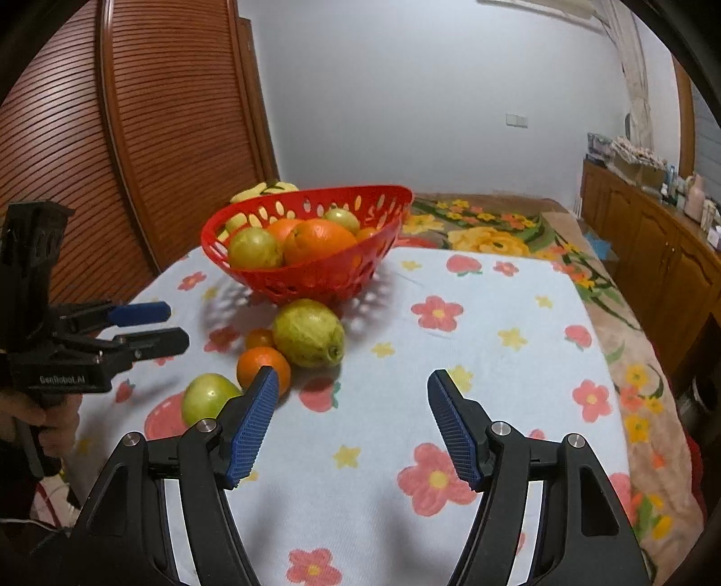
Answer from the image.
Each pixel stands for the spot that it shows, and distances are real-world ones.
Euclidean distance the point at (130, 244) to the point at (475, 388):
39.2 in
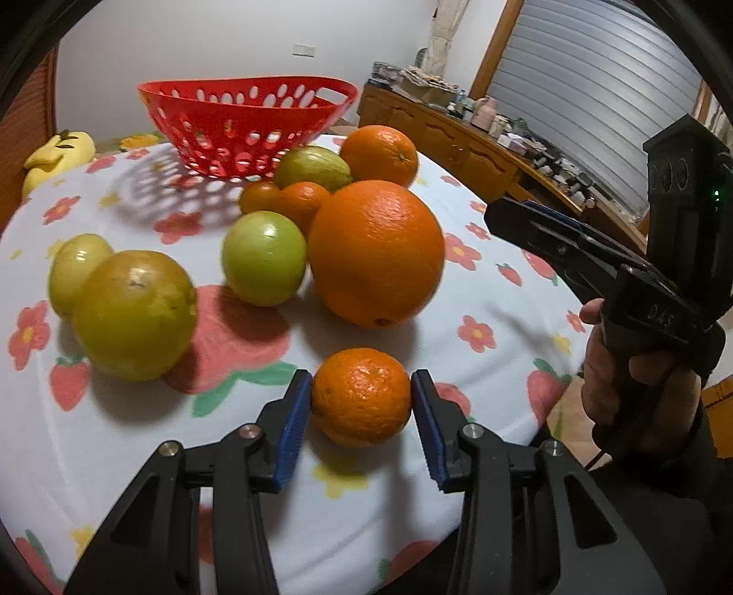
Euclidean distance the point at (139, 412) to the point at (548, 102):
85.1 in
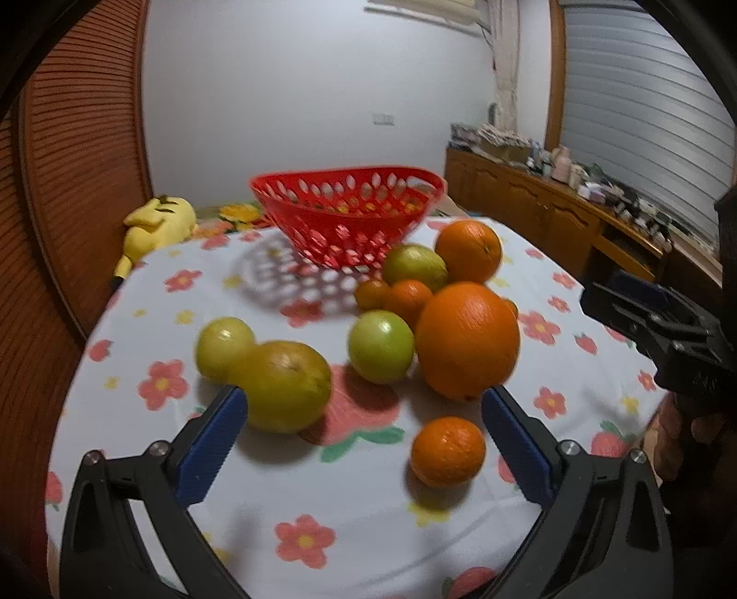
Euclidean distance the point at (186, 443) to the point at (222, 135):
88.5 in
